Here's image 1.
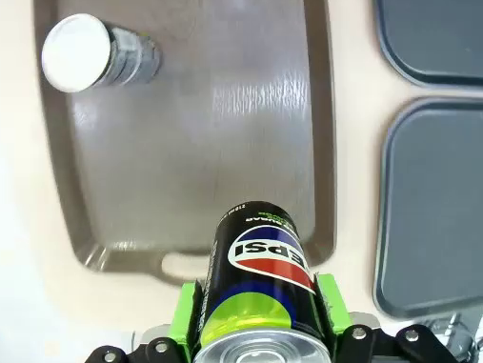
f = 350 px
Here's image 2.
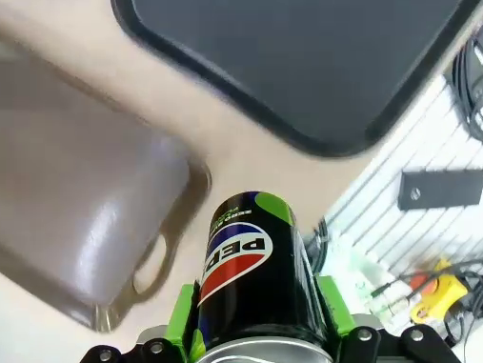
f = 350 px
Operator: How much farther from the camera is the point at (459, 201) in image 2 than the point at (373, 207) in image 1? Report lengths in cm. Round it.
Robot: 13 cm
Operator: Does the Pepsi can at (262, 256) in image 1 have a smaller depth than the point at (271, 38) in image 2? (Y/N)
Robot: Y
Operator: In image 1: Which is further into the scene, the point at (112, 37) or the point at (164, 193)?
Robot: the point at (164, 193)
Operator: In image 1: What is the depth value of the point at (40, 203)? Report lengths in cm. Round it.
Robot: 37 cm
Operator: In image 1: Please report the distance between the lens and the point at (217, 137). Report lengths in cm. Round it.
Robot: 33 cm
